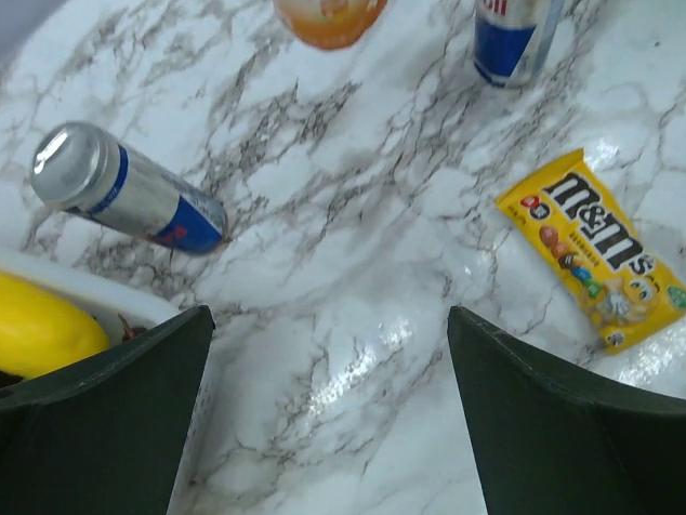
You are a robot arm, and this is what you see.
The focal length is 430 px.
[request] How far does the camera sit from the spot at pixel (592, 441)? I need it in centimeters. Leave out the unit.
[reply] 6.5
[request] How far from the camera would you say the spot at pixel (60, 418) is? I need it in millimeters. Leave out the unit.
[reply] 70
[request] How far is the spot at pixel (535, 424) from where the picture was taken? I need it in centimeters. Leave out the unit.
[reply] 8.4
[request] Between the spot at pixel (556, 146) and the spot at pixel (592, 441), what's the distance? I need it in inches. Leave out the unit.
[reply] 11.1
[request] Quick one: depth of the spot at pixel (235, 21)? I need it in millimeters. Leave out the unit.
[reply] 399
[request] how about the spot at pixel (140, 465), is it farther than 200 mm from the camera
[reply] no
